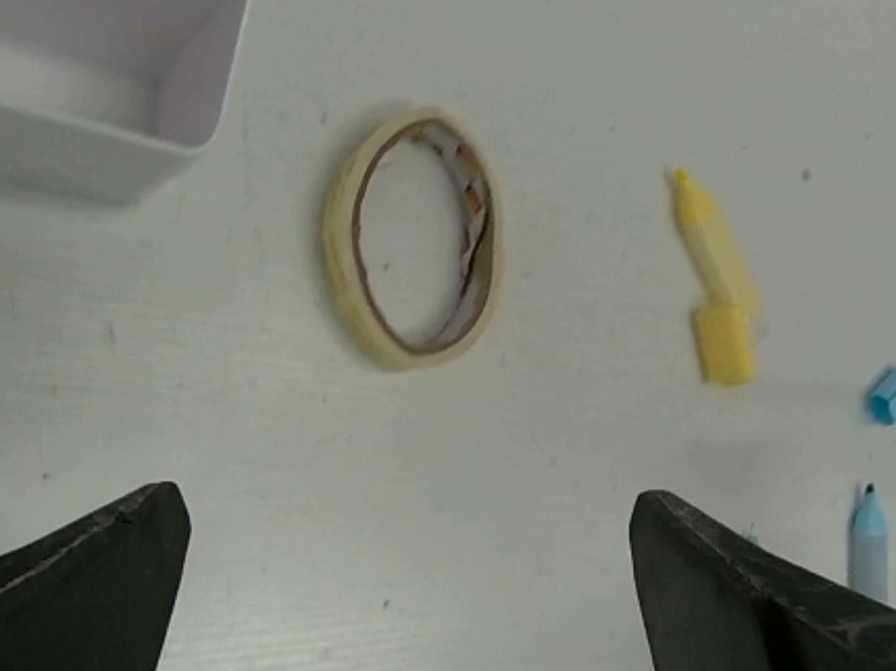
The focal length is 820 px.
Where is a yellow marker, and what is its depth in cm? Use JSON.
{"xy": [713, 263], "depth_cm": 42.6}
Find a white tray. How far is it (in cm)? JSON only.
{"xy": [190, 126], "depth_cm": 24.7}
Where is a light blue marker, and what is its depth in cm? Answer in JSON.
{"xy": [869, 538], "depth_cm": 49.4}
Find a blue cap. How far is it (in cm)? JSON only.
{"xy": [894, 396], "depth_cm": 50.4}
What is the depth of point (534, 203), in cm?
37.8
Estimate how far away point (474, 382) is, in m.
0.359
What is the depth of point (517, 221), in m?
0.373
